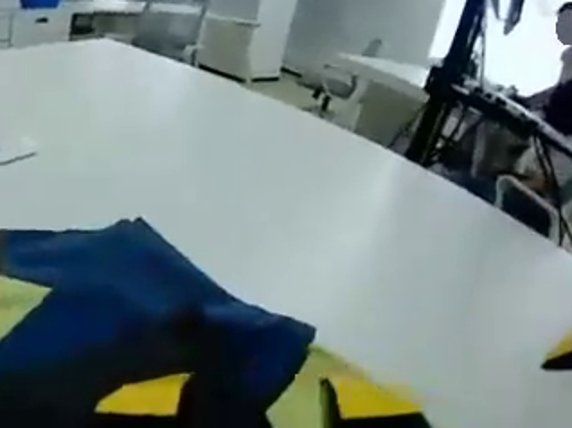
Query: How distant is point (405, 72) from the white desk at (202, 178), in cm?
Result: about 229.6 centimeters
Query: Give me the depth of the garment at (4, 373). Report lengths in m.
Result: about 0.131 meters
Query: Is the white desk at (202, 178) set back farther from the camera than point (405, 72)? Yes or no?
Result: no
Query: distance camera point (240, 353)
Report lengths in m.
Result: about 0.185 meters
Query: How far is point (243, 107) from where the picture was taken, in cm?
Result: about 58.0 centimeters
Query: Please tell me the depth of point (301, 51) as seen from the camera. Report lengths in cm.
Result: about 487.4 centimeters
